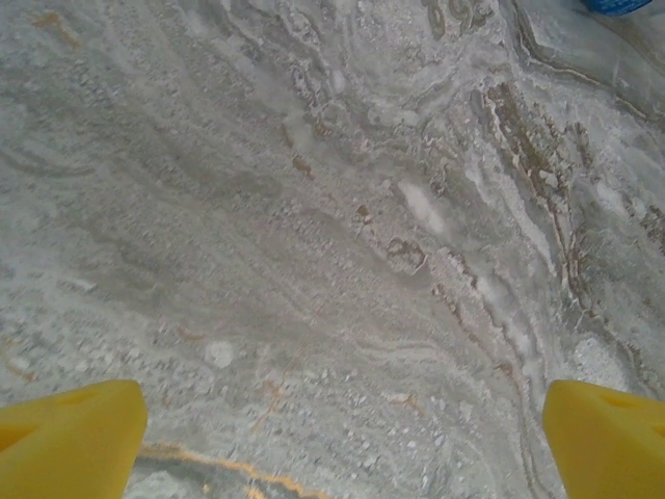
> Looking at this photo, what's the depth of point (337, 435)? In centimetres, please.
roughly 17.2 centimetres
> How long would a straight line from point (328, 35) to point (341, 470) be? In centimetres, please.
roughly 19.0 centimetres
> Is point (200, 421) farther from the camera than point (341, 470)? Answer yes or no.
no
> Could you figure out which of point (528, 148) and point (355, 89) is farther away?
point (528, 148)
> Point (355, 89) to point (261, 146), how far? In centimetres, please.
roughly 5.5 centimetres
